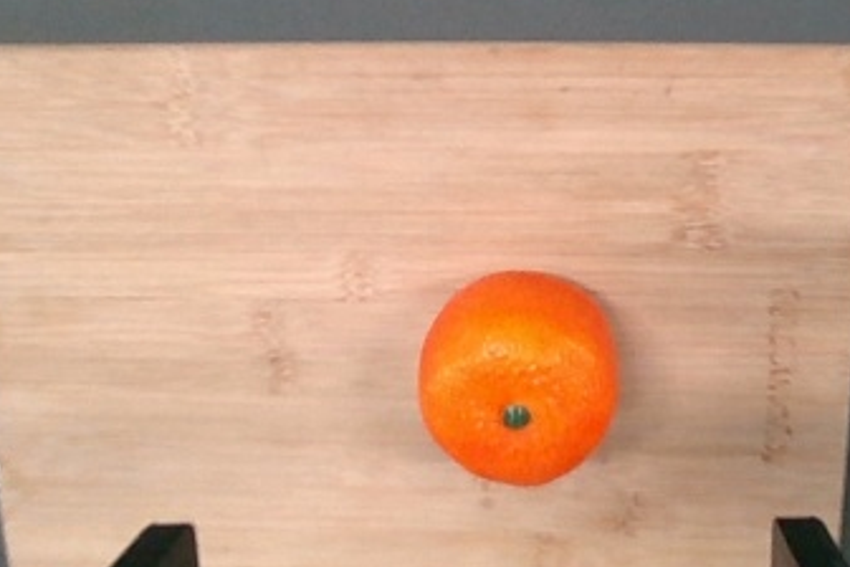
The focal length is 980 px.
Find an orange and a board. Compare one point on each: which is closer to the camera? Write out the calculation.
Orange: at (519, 355), depth ≈ 30.6 cm
Board: at (221, 239), depth ≈ 35.7 cm
Depths: 30.6 < 35.7
Closer to the camera: orange
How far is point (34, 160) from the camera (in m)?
0.35
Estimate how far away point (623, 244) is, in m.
0.35
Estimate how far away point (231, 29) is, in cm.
34.9
